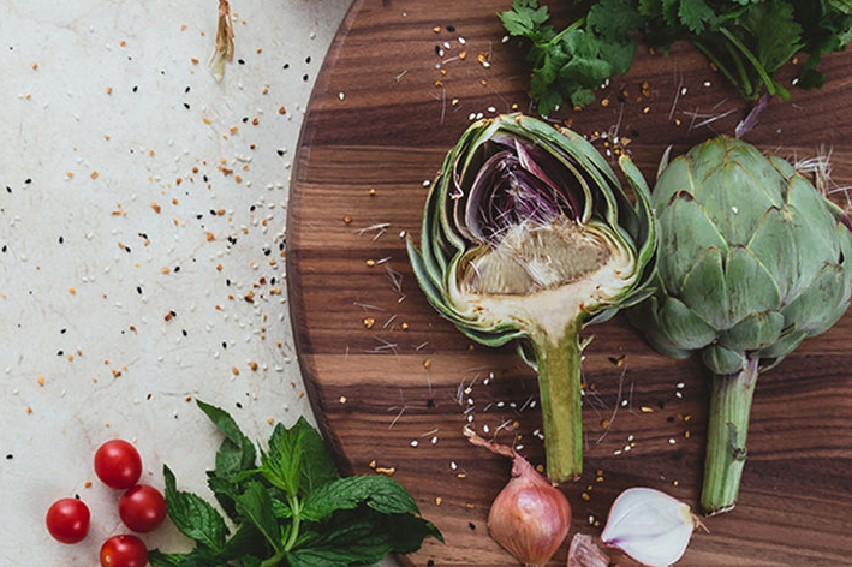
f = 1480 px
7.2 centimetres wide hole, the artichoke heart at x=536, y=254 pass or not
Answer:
No.
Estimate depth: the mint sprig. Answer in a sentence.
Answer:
That's 68.0 centimetres.
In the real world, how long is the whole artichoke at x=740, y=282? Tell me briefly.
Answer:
Roughly 17.0 centimetres at its longest.
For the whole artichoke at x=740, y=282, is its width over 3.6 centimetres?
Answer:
Yes.
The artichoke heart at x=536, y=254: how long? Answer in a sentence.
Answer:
It's about 17.2 centimetres long.
